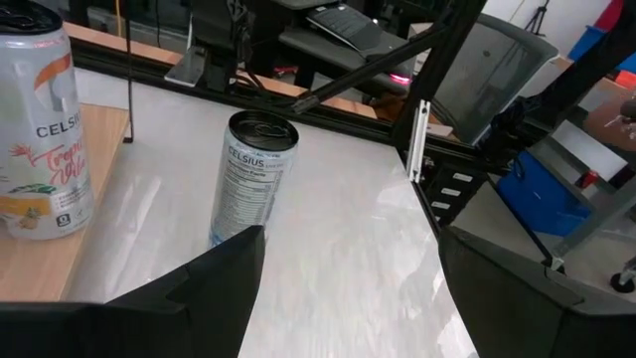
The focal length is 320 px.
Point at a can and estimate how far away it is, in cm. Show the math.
Pixel: (261, 135)
Edge pixels: (219, 176), (281, 185)
Apparent span = sqrt((281 - 219)**2 + (185 - 176)**2) = 63 px
True span ~ 4.8 cm
Distance = focal length * true span / apparent span = 320 * 4.8 / 63 = 24.4 cm
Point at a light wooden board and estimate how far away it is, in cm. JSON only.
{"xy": [38, 263], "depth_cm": 22.3}
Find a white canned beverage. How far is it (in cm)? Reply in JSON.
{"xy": [47, 204], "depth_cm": 21.6}
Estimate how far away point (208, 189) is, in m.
0.392
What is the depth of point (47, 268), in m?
0.222
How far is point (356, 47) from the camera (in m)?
0.874
